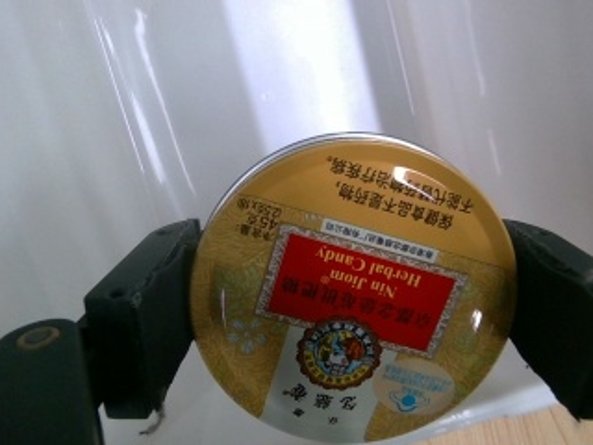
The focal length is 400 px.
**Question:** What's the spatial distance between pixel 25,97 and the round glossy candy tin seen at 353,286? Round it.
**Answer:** It's about 20 centimetres.

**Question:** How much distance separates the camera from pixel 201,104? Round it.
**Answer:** About 21 centimetres from the camera.

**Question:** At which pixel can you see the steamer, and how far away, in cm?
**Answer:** The camera can't see the steamer from here.

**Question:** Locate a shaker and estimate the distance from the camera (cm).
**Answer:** I don't see any shaker in this image.

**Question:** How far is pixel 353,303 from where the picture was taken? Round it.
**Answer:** Maybe 8 centimetres.

